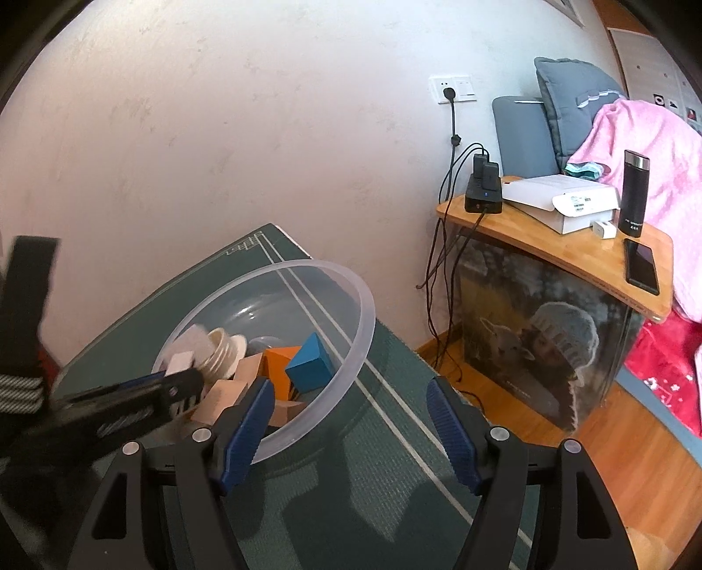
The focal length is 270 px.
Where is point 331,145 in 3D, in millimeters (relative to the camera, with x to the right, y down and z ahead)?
(-49, -367, 530)

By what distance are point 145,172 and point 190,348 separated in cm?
48.7

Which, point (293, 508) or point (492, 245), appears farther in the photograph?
point (492, 245)

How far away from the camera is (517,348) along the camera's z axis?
2.143ft

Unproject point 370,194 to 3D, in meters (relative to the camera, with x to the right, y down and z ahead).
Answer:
(0.044, -0.281, 0.622)

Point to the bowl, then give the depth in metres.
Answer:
[351,298], 0.231 metres

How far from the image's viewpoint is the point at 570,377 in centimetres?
50.7

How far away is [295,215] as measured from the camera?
0.58 m

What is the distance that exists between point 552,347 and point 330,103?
0.78 m

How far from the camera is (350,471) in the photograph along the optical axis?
0.457 ft

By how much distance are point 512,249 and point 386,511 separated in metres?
0.58

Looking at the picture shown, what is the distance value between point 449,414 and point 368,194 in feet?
2.04

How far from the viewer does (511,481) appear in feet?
0.17

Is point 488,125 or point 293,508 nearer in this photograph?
point 293,508

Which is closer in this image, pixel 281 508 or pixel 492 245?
pixel 281 508

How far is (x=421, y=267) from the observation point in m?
0.79

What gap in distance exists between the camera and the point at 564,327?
47.9cm

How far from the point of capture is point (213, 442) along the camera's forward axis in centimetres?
6.8

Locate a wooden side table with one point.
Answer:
(571, 250)
